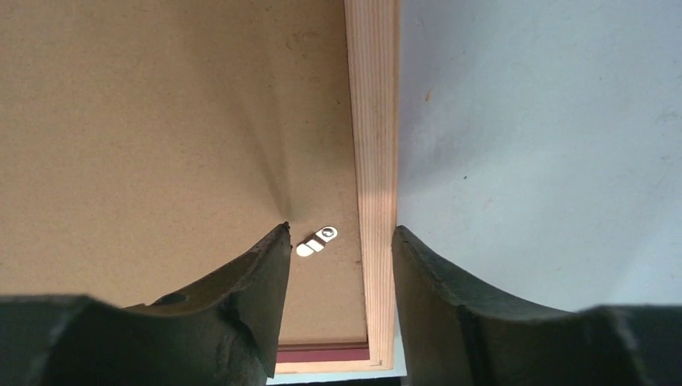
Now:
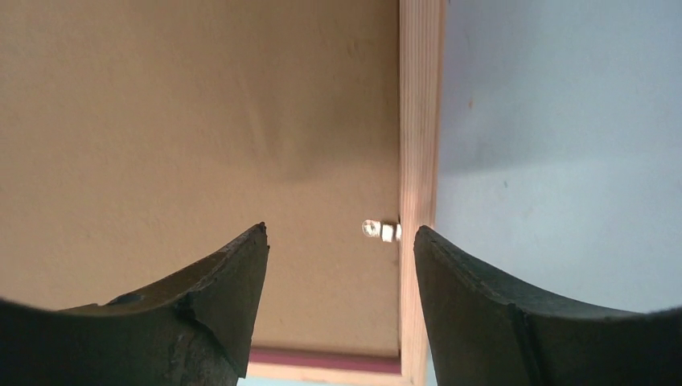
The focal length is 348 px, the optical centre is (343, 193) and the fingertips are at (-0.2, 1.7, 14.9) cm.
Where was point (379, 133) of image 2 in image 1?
[331, 136]
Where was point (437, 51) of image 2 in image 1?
[393, 43]
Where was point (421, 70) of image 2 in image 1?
[375, 66]
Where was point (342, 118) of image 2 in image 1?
[291, 121]
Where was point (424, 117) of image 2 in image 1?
[380, 120]
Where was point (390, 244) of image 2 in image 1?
[351, 246]
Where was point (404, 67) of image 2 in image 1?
[355, 64]
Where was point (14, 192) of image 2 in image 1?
out of view
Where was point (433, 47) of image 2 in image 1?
[388, 39]
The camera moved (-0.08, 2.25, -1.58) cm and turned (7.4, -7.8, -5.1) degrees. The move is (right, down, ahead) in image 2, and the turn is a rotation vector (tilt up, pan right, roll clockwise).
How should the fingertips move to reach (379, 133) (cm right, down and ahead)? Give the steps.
In image 1: (331, 136)
Lens distortion: small
With the camera's turn undone = (331, 136) rotated by (-7.4, 7.8, 5.1) degrees = (381, 183)
Shift in y = 183 - 133 = 50 px
Pixels from centre = 183 - 193 = -10 px
Depth = (focal length * move down - pixels from centre * move ahead) / shift = (348 * 2.25 - (-10) * (-1.58)) / 50 = (783 - 15.8) / 50 = 767.2 / 50 = 15.3 cm
Right of the camera = (x - centre x) * depth / focal length = (379 - 343) * 15.3 / 348 = 1.6 cm
Down from the camera = (y - centre y) * depth / focal length = (133 - 193) * 15.3 / 348 = -2.6 cm
From the fingertips = (right, down, depth) - fingertips = (1.6, -2.6, 15.3) - (-0.2, 1.7, 14.9) = (1.8, -4.3, 0.4) cm
Is that point where the fingertips would close? no
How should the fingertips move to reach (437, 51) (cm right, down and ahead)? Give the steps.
In image 1: (393, 43)
Lens distortion: small
With the camera's turn undone = (393, 43) rotated by (-7.4, 7.8, 5.1) degrees = (450, 97)
Shift in y = 97 - 51 = 46 px
Pixels from centre = 97 - 193 = -96 px
Depth = (focal length * move down - pixels from centre * move ahead) / shift = (348 * 2.25 - (-96) * (-1.58)) / 46 = (783 - 151.68) / 46 = 631.32 / 46 = 13.7 cm
Right of the camera = (x - centre x) * depth / focal length = (437 - 343) * 13.7 / 348 = 3.7 cm
Down from the camera = (y - centre y) * depth / focal length = (51 - 193) * 13.7 / 348 = -5.6 cm
From the fingertips = (right, down, depth) - fingertips = (3.7, -5.6, 13.7) - (-0.2, 1.7, 14.9) = (3.9, -7.3, -1.2) cm
Is that point where the fingertips would close? no
